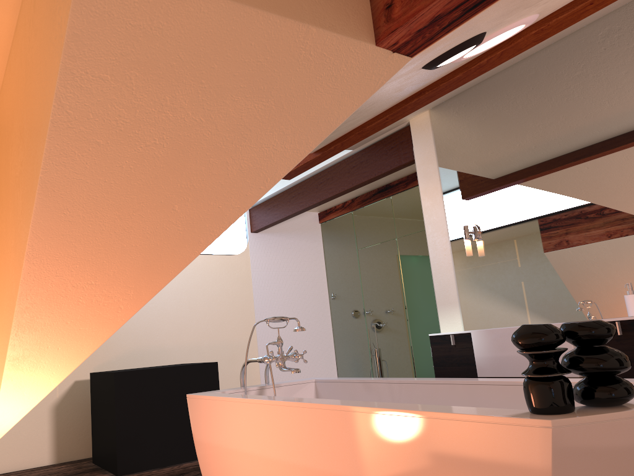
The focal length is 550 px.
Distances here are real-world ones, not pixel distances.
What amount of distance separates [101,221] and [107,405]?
340 cm

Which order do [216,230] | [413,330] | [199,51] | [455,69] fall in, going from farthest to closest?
[413,330] > [455,69] > [216,230] > [199,51]

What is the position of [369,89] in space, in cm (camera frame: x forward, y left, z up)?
(144, -14, 45)

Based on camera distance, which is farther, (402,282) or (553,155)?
(402,282)

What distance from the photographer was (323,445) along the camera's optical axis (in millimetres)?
1873

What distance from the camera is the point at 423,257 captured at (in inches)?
220

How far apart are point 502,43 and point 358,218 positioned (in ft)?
13.5

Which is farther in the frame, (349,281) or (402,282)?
(349,281)

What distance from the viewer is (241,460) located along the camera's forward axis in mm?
2375

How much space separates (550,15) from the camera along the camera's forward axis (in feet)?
7.30

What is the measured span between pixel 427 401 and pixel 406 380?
0.49 feet

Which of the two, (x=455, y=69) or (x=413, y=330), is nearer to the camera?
(x=455, y=69)

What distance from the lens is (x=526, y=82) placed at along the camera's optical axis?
3480 mm

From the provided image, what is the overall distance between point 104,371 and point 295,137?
4090mm

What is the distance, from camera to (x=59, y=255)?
149cm

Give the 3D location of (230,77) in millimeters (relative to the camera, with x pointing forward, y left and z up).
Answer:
(1259, 198, 418)

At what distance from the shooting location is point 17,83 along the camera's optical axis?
1655mm

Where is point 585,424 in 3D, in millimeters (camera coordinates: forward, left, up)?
(1189, -582, -357)

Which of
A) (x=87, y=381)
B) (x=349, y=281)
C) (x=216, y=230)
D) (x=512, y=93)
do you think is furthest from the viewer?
(x=349, y=281)

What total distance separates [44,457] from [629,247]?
4878 mm

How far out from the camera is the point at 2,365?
1862mm

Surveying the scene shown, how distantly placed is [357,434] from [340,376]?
510 centimetres

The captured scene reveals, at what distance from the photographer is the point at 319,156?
11.6 ft
